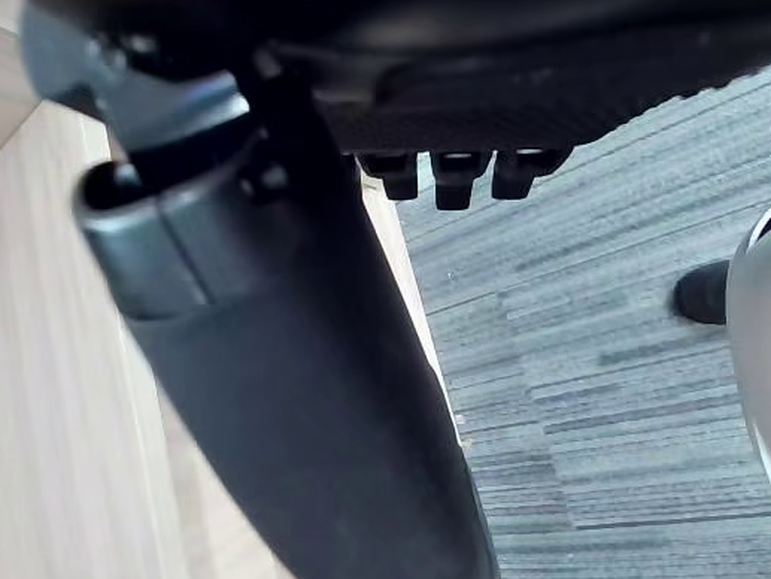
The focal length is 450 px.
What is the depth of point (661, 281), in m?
0.538
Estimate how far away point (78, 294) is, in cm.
31.8
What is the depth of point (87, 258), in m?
0.312
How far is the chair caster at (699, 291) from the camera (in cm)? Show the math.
Physical size ≈ 6.4 cm
Edges: (698, 322), (701, 265)
Size in the image = √((701 - 698)² + (322 - 265)²) = 57 px
Depth = focal length · physical size / size in the image = 450 · 6.4 / 57 = 50.5 cm
